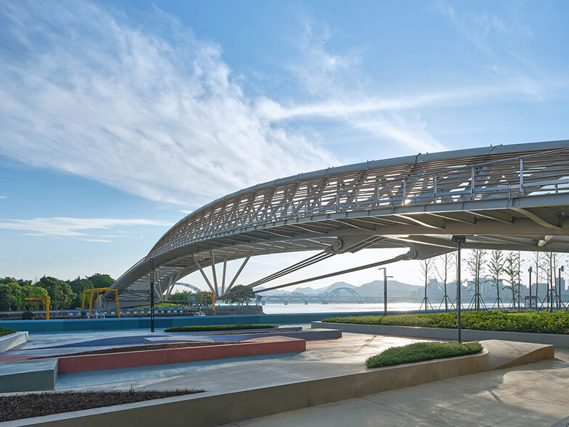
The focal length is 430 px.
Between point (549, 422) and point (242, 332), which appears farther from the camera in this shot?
point (242, 332)

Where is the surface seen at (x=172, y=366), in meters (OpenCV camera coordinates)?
(-3.28, 4.46, 12.60)

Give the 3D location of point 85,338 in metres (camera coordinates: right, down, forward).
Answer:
(-10.76, 6.75, 23.36)

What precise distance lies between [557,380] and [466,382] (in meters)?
2.66

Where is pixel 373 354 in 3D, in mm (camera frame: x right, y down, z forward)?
(3260, 5148, 15961)

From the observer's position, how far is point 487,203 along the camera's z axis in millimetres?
16941

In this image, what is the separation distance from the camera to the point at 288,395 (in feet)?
28.2

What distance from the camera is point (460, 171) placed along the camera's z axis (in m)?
19.9

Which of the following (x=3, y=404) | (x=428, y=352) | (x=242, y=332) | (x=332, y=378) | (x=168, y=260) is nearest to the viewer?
(x=3, y=404)

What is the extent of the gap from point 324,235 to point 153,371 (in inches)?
783

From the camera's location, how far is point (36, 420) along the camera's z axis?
6.21 meters

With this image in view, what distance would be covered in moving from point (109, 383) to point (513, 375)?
35.2ft

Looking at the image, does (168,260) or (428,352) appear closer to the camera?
(428,352)

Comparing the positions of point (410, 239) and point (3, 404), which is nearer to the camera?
point (3, 404)

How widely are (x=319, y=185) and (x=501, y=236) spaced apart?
14.4 m

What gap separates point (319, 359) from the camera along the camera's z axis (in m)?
14.2

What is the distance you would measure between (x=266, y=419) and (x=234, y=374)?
2.12 metres

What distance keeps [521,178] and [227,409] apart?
13.2m

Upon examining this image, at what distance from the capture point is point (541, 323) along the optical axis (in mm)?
19625

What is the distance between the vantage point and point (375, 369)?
10.1m

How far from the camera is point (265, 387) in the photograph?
8.35 metres

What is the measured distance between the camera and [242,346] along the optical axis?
47.8 feet

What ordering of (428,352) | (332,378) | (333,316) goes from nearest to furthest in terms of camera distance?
(332,378) < (428,352) < (333,316)
